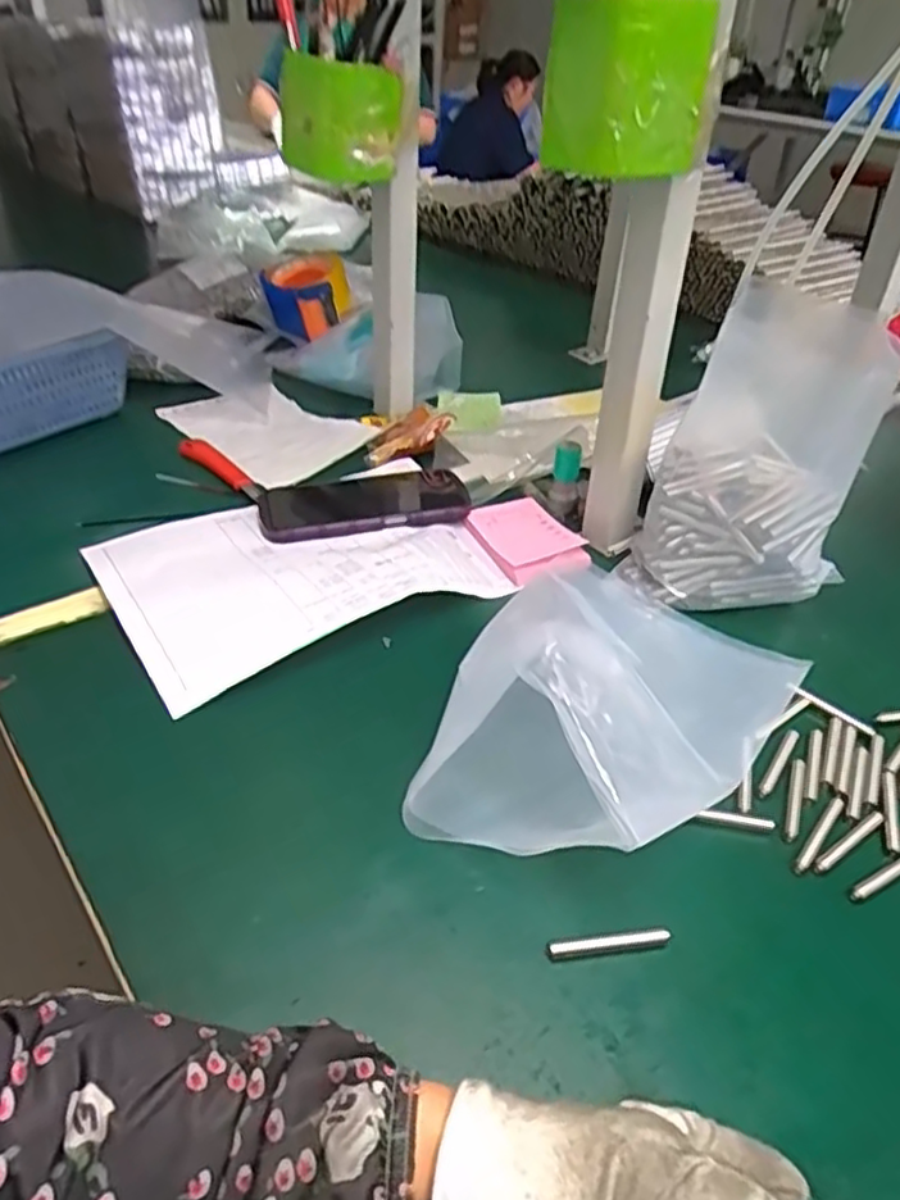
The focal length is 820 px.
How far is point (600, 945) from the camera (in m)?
0.382
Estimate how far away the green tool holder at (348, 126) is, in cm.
64.4
